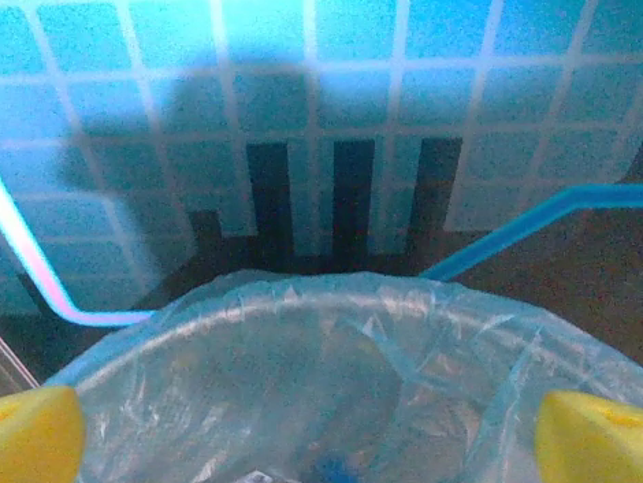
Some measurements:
Depth reading at the bin located at (409, 334)? Answer in a sentence.
Answer: The bin located at (409, 334) has a depth from the camera of 204 mm.
is the point at (387, 23) more distant from the lens than the point at (620, 341)
Write 1 for yes and 0 for no.
Answer: 0
the depth at the point at (189, 465)? Answer in a sentence.
Answer: From the viewpoint of this photo, the point at (189, 465) is 222 mm away.
How far does the camera sit from the point at (620, 387)? Answer in a sentence.
Answer: Judging by eye, the point at (620, 387) is 177 mm from the camera.
Which sits further from the lens, the point at (73, 271) or the point at (419, 3)? Answer in a sentence.
Answer: Of the point at (419, 3) and the point at (73, 271), the camera is farther from the point at (73, 271).
What's the camera's distance to the point at (248, 337)? Answer in a sentence.
Answer: From where the picture was taken, the point at (248, 337) is about 209 mm away.
